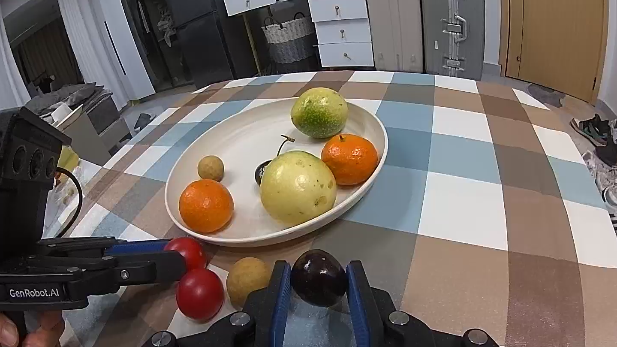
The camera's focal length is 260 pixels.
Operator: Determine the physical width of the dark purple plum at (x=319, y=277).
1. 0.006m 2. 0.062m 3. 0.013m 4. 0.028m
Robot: 4
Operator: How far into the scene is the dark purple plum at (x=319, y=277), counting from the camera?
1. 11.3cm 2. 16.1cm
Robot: 1
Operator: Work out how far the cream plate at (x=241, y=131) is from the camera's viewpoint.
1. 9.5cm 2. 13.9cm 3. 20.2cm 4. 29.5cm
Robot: 4
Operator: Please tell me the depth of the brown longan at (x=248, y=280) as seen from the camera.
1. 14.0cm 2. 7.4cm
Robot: 1
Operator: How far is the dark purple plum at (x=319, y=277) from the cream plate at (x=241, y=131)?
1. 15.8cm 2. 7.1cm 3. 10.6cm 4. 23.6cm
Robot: 4
